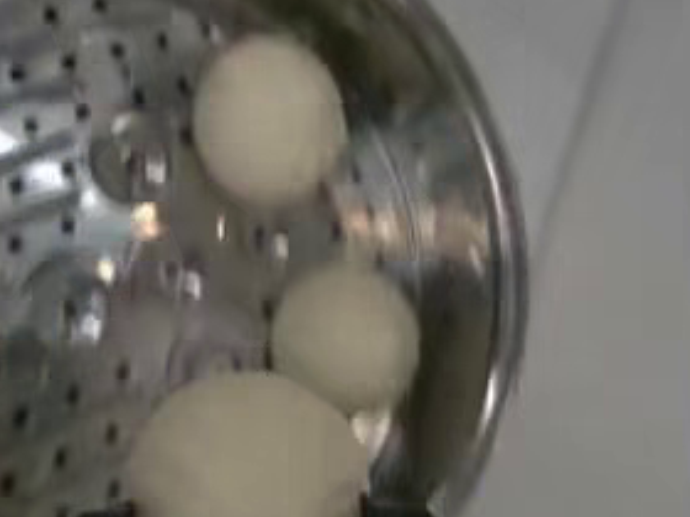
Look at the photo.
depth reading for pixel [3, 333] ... 32.2 cm
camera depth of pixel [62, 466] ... 33.0 cm
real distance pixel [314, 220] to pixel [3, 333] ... 16.4 cm
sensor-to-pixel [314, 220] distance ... 41.6 cm
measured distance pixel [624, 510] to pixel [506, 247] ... 22.7 cm
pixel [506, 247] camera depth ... 40.3 cm
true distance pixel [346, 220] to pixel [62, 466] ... 18.8 cm
